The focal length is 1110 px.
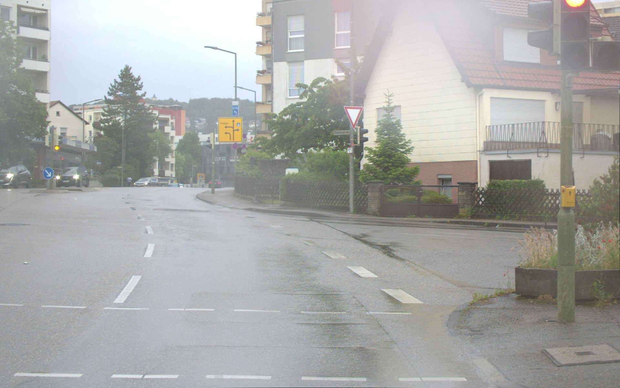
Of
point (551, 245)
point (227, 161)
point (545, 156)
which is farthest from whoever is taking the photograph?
point (227, 161)

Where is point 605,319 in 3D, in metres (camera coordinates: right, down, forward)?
(2.84, 1.23, 10.56)

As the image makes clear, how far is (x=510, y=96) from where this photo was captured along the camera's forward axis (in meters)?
37.7

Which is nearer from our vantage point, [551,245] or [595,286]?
[595,286]

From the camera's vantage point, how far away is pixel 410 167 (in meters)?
36.5

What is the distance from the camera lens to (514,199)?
3303 centimetres

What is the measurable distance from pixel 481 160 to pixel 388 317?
87.7 feet

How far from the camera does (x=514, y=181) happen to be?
1329 inches

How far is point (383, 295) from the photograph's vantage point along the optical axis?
537 inches

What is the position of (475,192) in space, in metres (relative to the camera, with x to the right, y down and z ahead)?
(5.09, 0.06, 33.57)

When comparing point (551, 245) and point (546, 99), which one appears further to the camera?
point (546, 99)

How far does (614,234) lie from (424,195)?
24.2 metres

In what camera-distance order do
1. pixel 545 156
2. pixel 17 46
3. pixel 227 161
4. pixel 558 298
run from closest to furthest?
pixel 558 298 < pixel 545 156 < pixel 227 161 < pixel 17 46

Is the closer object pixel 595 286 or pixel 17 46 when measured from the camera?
pixel 595 286

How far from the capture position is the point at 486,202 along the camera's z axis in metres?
33.5

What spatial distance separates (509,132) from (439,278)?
2271 cm

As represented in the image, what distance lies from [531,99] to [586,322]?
28533 millimetres

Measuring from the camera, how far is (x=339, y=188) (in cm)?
4069

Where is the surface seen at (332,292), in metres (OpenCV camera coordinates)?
(0.31, 1.28, 13.96)

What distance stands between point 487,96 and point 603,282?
26664 mm

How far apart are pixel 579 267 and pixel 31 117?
238 ft

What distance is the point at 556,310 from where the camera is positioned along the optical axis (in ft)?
37.0

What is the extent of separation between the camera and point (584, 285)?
10332 millimetres
